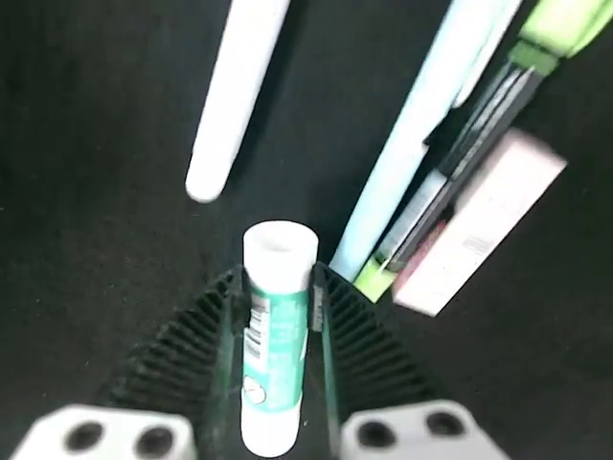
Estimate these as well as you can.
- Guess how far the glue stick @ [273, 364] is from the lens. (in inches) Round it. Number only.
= 5
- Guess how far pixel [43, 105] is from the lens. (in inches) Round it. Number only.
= 5
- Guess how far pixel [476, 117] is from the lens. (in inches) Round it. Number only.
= 5
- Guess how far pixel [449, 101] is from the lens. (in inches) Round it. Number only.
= 4
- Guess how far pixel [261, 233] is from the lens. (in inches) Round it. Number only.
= 5
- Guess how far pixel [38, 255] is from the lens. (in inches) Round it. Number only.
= 7
